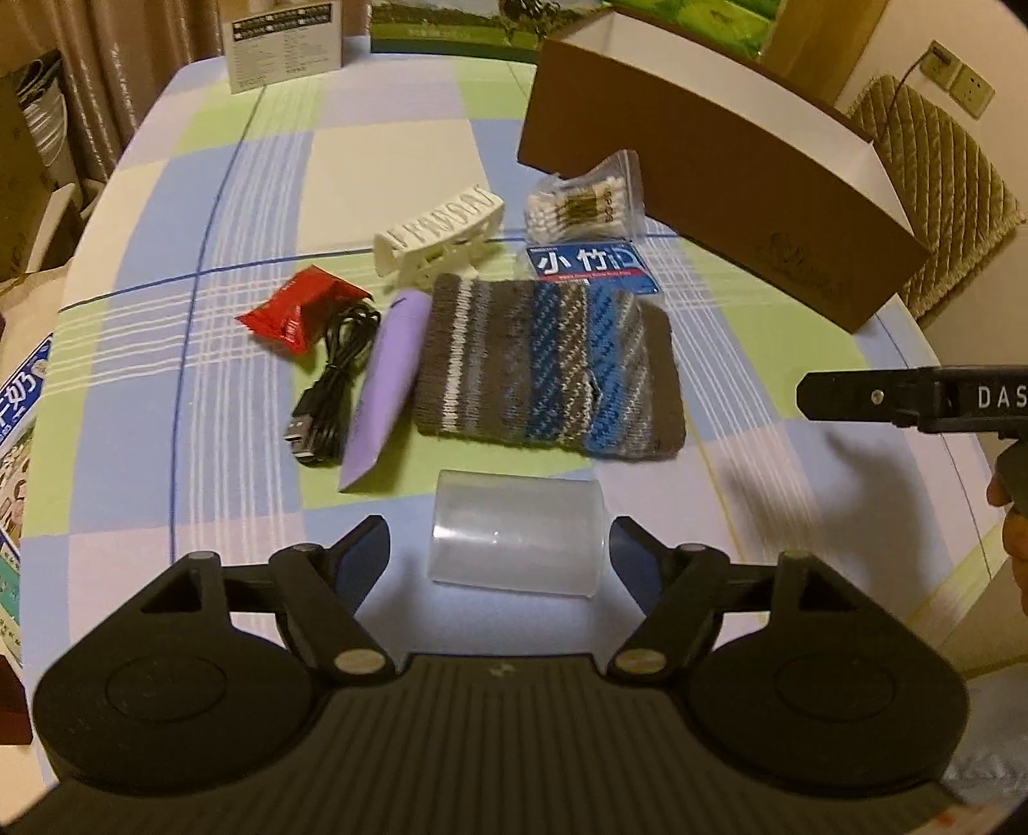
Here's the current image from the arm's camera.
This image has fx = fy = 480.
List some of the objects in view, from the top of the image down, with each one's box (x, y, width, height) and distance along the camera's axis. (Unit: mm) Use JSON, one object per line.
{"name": "brown box", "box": [518, 9, 411, 323], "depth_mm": 283}
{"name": "white plastic hair clip", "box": [373, 186, 131, 101], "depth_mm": 263}
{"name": "blue card", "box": [526, 240, 134, 55], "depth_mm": 290}
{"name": "red snack packet", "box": [236, 265, 136, 90], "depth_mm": 236}
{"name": "striped knitted fabric", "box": [414, 275, 271, 185], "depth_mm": 241}
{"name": "purple tube", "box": [339, 290, 93, 202], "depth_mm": 222}
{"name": "black USB cable", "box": [283, 301, 98, 164], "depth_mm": 214}

